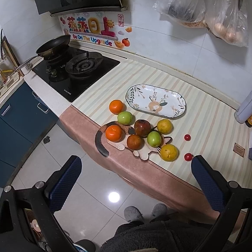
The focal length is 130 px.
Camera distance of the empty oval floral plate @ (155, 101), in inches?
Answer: The depth of the empty oval floral plate @ (155, 101) is 24.4 inches.
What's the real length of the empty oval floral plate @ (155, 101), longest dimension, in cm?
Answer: The span of the empty oval floral plate @ (155, 101) along its longest direction is 28.8 centimetres.
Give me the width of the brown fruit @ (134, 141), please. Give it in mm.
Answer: The width of the brown fruit @ (134, 141) is 61 millimetres.
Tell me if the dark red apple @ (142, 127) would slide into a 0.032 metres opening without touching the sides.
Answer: no
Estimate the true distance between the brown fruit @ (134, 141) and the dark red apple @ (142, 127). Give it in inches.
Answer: Taking depth into account, the brown fruit @ (134, 141) and the dark red apple @ (142, 127) are 2.3 inches apart.
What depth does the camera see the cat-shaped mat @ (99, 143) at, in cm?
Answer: The estimated depth of the cat-shaped mat @ (99, 143) from the camera is 51.4 centimetres.
